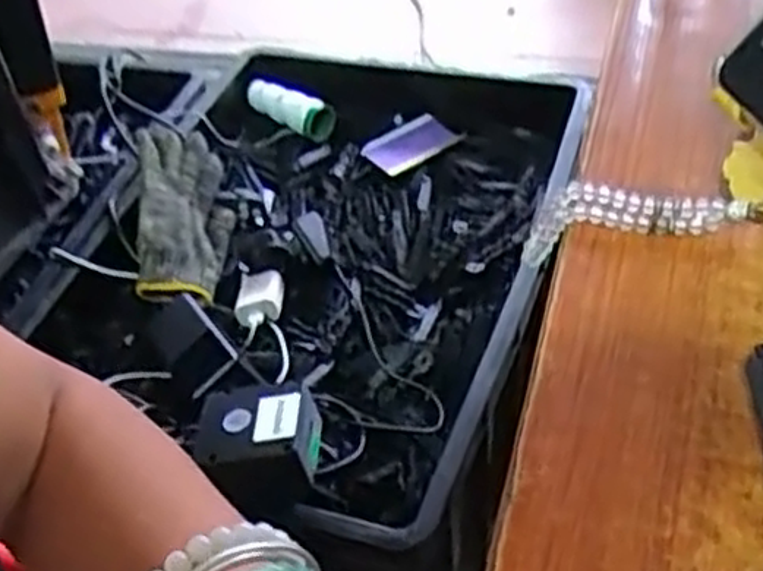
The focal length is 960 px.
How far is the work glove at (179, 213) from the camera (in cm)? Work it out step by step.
Edges: (156, 124), (156, 298)
Actual size: about 17.0 cm
Apparent size = 298 - 124 = 174 px
Depth = focal length * actual size / apparent size = 960 * 17.0 / 174 = 93.8 cm
